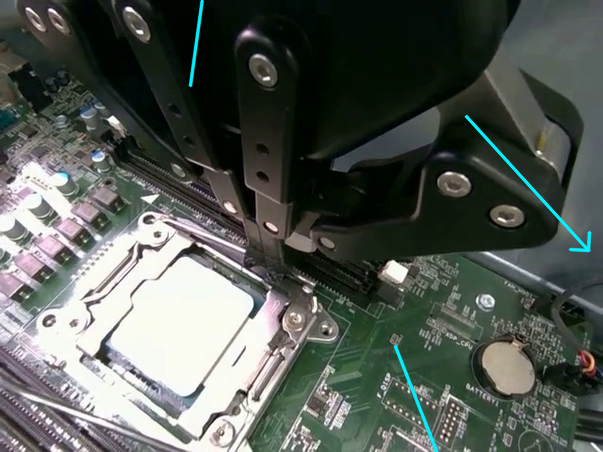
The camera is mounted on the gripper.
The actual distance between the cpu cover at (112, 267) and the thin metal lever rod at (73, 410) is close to 0.05 m.
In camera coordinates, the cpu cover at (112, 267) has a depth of 0.15 m.
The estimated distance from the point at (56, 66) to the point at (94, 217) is 0.11 m.
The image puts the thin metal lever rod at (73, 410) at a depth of 0.13 m.
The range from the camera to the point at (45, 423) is 0.13 m.
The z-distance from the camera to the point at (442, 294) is 0.16 m.
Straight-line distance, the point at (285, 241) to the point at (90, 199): 0.10 m.
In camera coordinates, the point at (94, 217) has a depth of 0.16 m.
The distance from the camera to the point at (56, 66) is 0.21 m.
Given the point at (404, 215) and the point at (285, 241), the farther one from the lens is the point at (285, 241).
